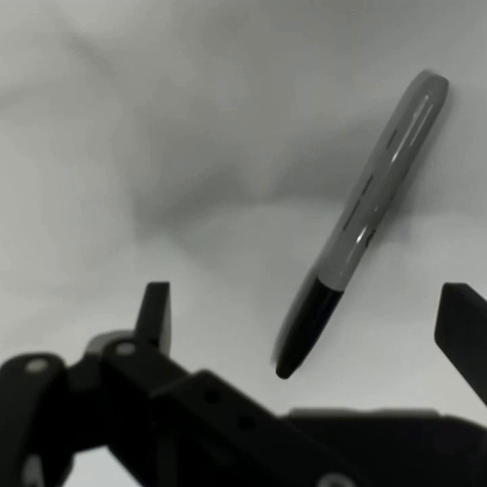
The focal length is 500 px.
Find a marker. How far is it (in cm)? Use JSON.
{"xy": [408, 127], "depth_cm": 18.2}
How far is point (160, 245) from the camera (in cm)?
20.8
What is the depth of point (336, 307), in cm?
21.8
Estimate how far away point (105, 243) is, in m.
0.209
